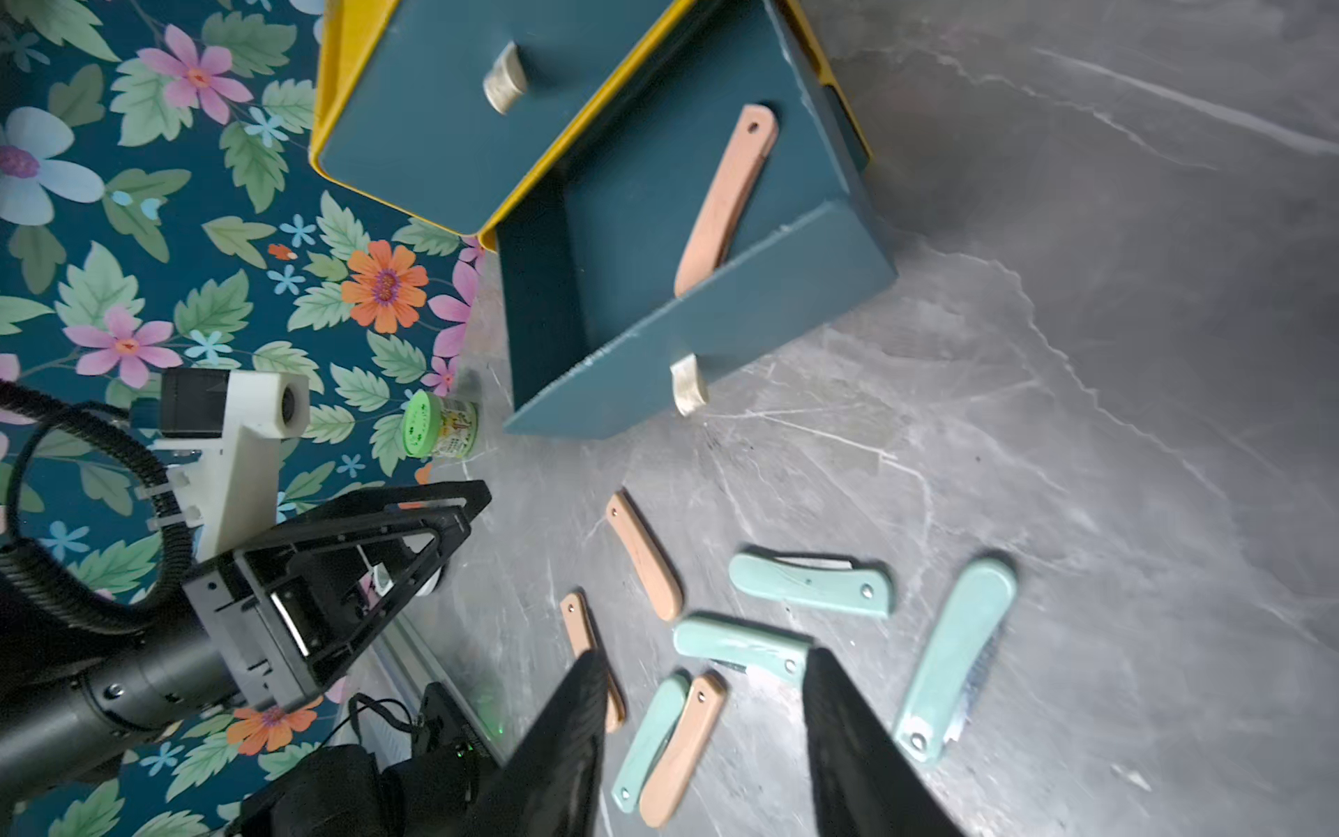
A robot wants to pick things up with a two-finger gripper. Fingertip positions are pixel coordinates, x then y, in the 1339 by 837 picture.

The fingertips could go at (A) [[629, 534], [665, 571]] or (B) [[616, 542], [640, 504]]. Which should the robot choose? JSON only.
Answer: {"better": "B", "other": "too_narrow"}

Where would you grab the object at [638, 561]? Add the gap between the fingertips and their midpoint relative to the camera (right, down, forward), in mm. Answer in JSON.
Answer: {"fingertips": [[630, 571], [661, 532]], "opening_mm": 40, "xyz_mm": [-32, 99, 346]}

